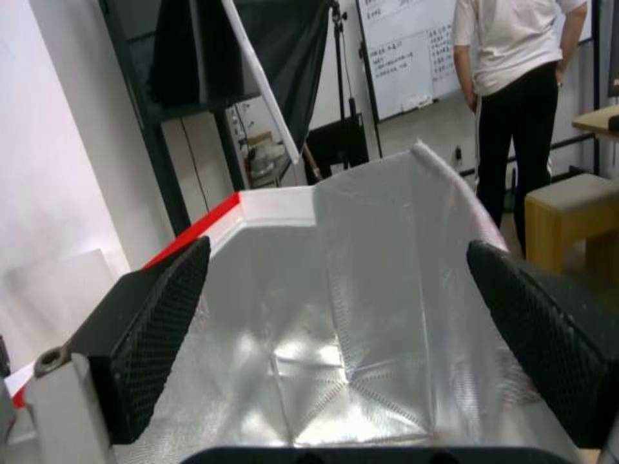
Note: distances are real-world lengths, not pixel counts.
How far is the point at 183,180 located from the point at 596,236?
179.5cm

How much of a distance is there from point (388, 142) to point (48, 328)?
2.35 metres

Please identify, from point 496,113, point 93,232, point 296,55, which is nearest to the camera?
point 93,232

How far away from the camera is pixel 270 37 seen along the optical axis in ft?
3.52

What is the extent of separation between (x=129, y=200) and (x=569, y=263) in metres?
1.85

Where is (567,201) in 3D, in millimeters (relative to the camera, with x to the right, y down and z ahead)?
(1192, -117, 1416)

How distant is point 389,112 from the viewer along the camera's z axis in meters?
2.24

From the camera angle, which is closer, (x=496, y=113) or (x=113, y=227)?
(x=113, y=227)

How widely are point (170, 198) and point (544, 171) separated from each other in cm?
182.7

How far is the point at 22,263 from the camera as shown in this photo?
0.79 metres

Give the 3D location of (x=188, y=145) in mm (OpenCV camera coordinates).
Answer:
(-401, -223, 1038)

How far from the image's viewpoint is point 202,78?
91.0cm

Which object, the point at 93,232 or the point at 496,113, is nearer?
the point at 93,232

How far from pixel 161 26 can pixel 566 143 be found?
285.2cm

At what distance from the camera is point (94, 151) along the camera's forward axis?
2.401 feet

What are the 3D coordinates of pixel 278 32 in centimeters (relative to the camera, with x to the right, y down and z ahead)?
(-10.3, -52.7, 107.3)

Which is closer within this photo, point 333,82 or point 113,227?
point 113,227

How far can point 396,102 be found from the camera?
2.21 metres

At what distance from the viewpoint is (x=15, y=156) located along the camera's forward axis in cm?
71.1

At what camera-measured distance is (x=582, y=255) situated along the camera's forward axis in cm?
147.0

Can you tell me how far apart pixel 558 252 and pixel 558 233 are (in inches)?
3.07

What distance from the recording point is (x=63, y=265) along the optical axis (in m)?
0.76

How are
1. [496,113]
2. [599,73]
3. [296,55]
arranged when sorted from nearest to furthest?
[296,55], [496,113], [599,73]
